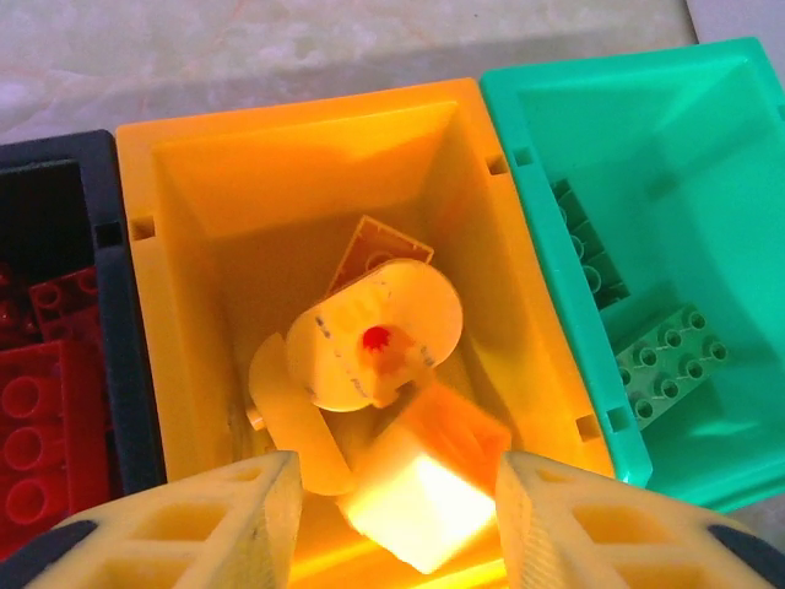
> With x increasing rightward, is the step dx from the black bin seen at (49, 195) to the image centre positive? Answer in JSON.
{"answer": "yes"}
> If the black bin seen at (49, 195) must end up exactly halfway across the photo, which way does it travel, right or left? Answer in JSON.
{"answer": "right"}
> If the robot turned its wrist camera as little as possible so that the green bin seen at (686, 161) ended up dead centre, would it turn left or right? Answer in JSON.
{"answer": "right"}
